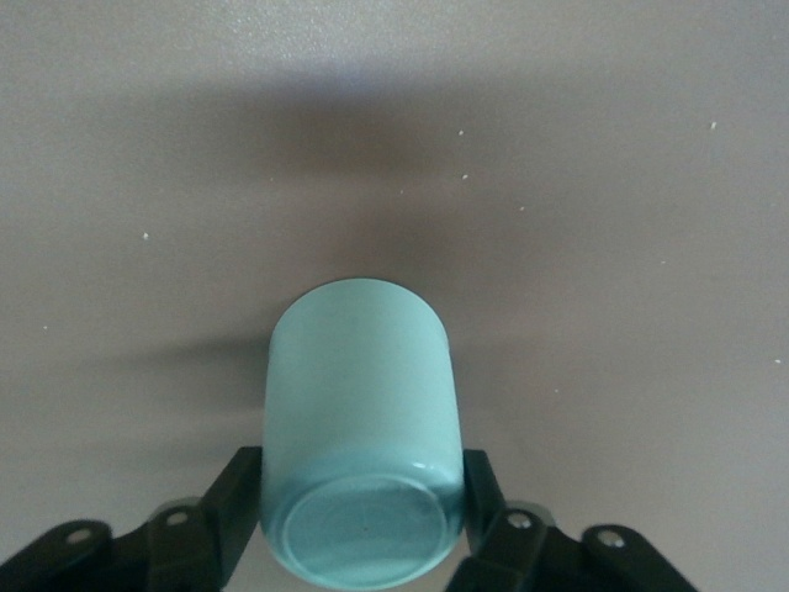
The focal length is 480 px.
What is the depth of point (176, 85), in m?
0.149
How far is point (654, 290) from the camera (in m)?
0.193
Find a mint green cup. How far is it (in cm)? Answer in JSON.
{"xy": [363, 500], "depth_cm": 12.3}
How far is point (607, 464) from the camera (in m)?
0.235
